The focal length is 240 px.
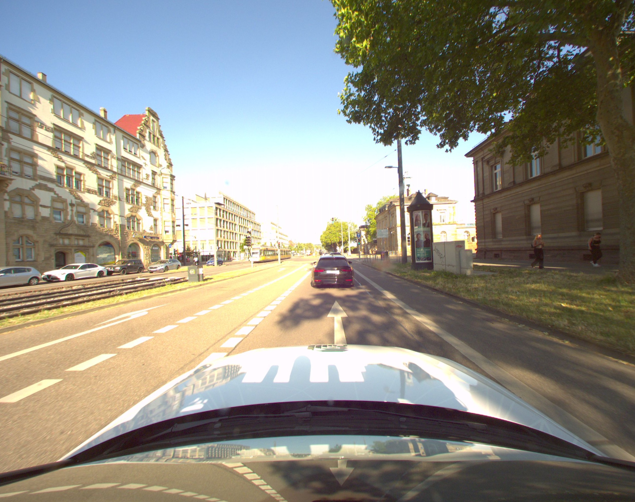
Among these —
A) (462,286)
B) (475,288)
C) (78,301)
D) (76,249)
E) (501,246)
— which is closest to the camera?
(475,288)

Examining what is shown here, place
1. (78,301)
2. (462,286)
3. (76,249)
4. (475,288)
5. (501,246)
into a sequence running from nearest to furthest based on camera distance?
(475,288), (462,286), (78,301), (501,246), (76,249)

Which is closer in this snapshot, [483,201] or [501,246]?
[501,246]

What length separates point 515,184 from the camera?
1704 centimetres

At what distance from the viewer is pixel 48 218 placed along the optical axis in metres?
24.0

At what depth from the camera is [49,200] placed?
24.2m

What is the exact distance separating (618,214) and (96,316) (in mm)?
14317

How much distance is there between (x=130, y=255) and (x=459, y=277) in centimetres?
3928

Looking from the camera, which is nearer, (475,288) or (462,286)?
(475,288)

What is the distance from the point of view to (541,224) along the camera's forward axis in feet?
51.6

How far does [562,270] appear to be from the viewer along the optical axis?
9.68 m

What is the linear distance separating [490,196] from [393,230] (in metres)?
31.8

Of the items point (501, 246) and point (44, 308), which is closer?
point (44, 308)

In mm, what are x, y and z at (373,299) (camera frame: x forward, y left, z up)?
(7623, -1776, -1514)

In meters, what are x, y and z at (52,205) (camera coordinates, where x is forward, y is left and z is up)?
(24.55, 25.74, 4.41)

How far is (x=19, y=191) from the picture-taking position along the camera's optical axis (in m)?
21.8

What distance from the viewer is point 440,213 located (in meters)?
52.3

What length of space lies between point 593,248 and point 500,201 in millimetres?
8666

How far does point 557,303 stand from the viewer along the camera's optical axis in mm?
5404

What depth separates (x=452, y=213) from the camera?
48.7 m

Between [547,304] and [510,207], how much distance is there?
1619 cm

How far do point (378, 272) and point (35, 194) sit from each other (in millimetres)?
31272

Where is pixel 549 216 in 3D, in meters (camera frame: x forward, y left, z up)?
(14.76, -14.44, 2.11)
